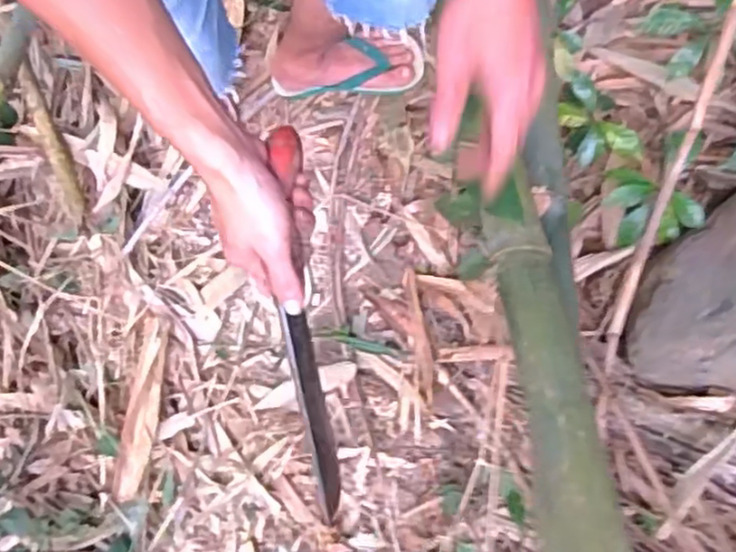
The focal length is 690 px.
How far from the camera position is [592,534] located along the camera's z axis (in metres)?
0.578

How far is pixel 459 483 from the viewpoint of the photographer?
1016 millimetres

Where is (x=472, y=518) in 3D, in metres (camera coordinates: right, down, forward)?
(0.156, 0.362, 1.026)

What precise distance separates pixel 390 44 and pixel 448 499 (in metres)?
0.719

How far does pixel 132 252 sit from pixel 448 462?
0.622 metres

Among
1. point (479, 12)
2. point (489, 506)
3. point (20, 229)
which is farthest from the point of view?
point (20, 229)

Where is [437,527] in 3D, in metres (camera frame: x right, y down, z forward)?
(0.104, 0.375, 1.029)

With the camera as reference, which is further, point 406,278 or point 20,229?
point 20,229

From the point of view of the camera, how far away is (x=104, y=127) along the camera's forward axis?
1.168 meters

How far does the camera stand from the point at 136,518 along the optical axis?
3.742 feet

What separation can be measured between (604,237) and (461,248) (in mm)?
209

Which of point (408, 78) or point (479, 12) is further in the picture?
point (408, 78)

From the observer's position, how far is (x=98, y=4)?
0.412 m

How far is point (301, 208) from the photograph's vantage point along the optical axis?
0.544 meters

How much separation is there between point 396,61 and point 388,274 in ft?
1.158

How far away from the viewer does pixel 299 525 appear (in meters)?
1.109

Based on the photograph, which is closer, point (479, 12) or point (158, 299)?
point (479, 12)

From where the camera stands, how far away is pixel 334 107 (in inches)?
46.12

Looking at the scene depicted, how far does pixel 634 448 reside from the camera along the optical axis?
0.858m

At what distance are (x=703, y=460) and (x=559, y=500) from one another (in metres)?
0.341

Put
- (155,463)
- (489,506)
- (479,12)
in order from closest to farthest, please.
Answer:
(479,12)
(489,506)
(155,463)

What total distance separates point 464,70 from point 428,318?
2.056 feet

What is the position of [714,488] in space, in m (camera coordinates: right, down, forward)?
(0.451, 0.276, 0.895)
